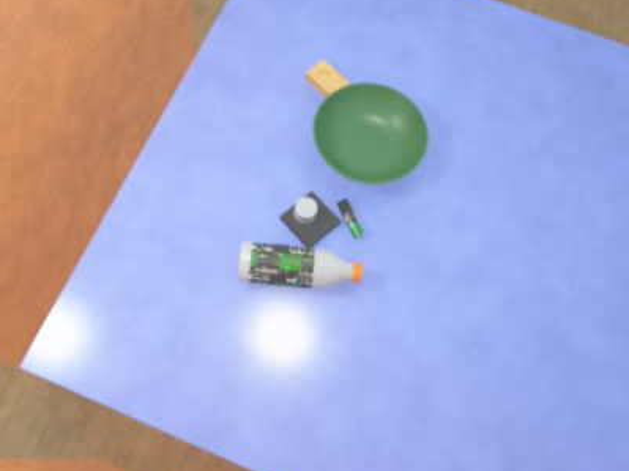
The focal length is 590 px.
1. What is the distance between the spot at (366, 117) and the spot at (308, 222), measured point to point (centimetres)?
22 centimeters
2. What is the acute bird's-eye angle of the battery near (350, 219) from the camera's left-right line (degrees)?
66°
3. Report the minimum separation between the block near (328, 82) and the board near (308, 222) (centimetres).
18 centimeters
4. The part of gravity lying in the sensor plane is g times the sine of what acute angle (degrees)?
22°
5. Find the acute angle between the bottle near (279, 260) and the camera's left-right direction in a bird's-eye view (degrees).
4°
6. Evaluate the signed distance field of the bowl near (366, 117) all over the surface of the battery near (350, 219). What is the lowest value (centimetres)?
3 centimeters
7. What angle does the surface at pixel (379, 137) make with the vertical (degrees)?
89°
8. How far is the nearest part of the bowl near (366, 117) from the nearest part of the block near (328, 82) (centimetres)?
2 centimeters
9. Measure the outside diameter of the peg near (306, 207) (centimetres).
3 centimeters
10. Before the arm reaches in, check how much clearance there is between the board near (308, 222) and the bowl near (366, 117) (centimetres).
5 centimeters
